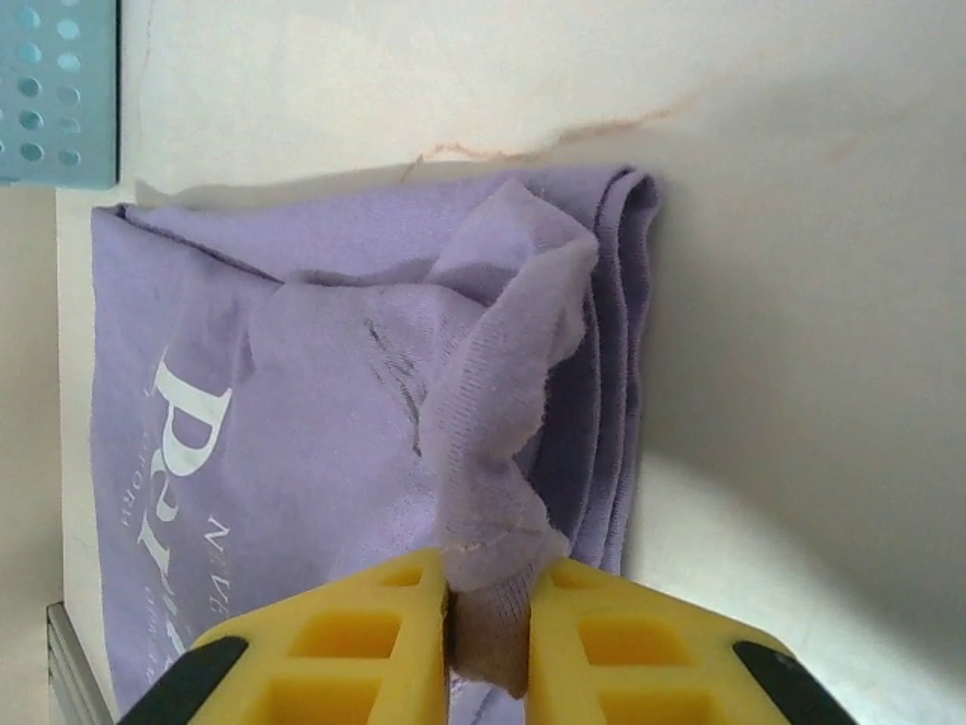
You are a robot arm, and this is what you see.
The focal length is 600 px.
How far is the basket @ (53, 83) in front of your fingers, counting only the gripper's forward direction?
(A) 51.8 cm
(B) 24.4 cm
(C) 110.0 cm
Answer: B
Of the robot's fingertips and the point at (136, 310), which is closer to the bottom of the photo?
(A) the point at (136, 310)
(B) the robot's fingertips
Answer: B
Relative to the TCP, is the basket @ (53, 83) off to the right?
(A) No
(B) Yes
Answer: A
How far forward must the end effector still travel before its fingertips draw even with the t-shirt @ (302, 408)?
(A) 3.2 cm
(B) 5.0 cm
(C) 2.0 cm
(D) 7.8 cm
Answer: D
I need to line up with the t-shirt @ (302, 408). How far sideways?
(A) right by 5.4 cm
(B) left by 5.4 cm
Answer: B
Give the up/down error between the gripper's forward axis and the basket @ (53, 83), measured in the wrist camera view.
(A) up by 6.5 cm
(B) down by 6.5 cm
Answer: A
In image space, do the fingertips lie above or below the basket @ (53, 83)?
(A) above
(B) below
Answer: B
